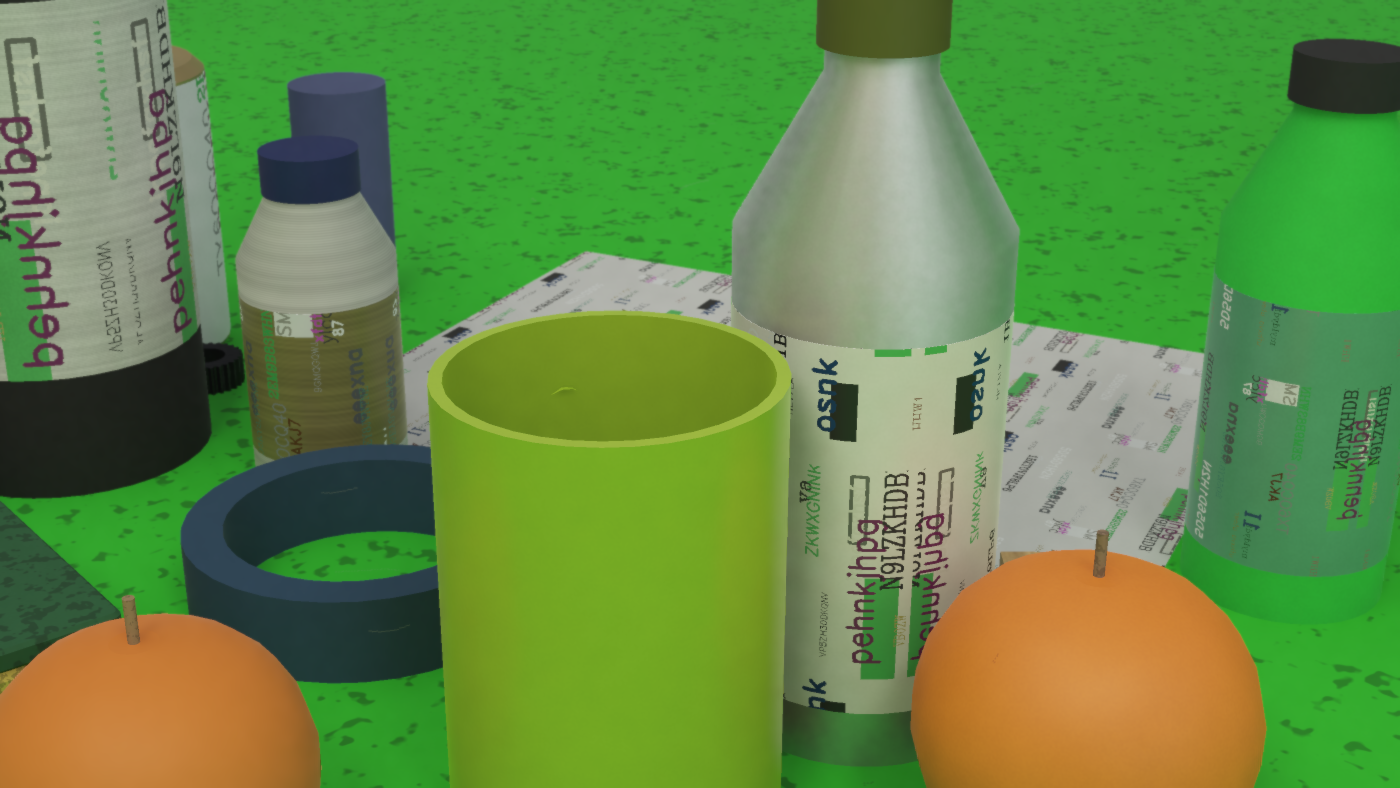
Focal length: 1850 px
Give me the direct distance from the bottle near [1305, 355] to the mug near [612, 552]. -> approximately 217 mm
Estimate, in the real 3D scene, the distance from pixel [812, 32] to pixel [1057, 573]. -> approximately 898 mm
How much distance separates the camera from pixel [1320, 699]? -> approximately 478 mm
